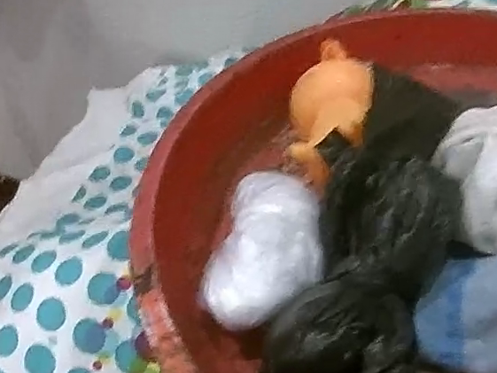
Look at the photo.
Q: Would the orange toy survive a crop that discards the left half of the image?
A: yes
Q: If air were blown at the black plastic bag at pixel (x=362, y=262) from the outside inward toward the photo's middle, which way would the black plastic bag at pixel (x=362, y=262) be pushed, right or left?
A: left
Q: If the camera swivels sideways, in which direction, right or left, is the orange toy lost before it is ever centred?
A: left
